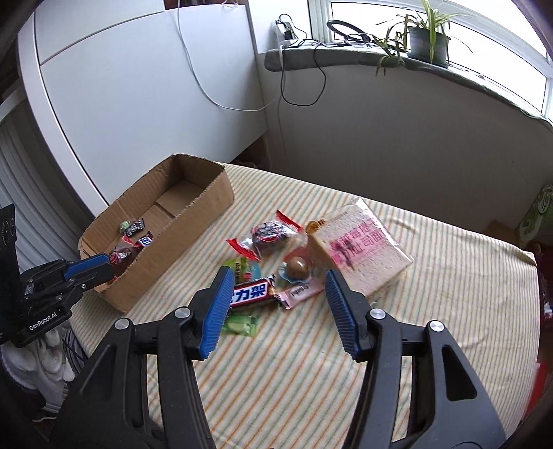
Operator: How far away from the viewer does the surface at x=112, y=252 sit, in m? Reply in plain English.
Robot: Maybe 0.243 meters.
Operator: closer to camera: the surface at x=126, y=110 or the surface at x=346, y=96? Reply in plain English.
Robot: Closer: the surface at x=126, y=110
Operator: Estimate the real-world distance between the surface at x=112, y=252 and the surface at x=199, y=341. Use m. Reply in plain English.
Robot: Around 0.281 meters, point to point.
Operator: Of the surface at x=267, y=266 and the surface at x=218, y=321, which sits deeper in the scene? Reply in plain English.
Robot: the surface at x=267, y=266
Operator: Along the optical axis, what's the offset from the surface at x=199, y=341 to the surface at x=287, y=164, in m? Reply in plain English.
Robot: The surface at x=287, y=164 sits 0.780 meters further back.
